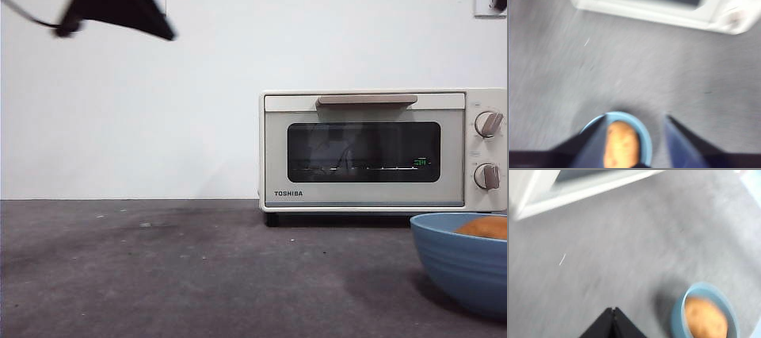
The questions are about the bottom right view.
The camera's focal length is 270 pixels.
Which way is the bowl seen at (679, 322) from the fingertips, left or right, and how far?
Right 9.8 centimeters.
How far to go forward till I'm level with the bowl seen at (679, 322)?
23.9 centimeters.
